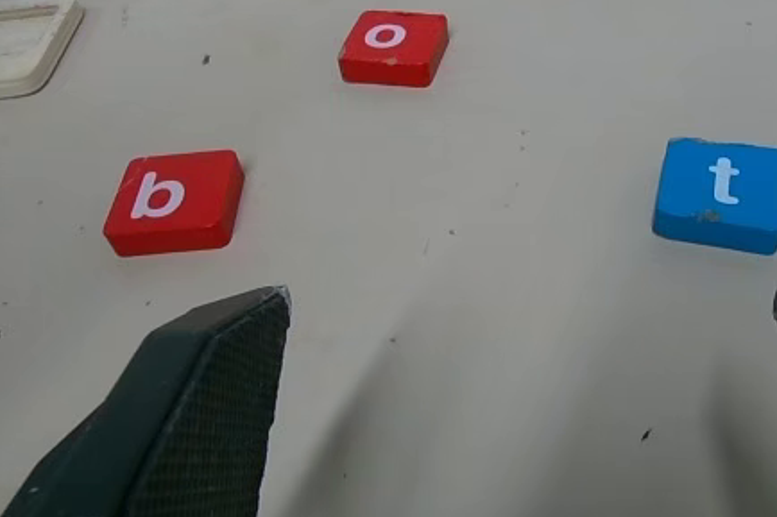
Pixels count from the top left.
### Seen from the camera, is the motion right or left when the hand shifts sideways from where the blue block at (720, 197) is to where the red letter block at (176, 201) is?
Left.

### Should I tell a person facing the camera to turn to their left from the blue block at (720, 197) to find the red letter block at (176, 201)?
No.

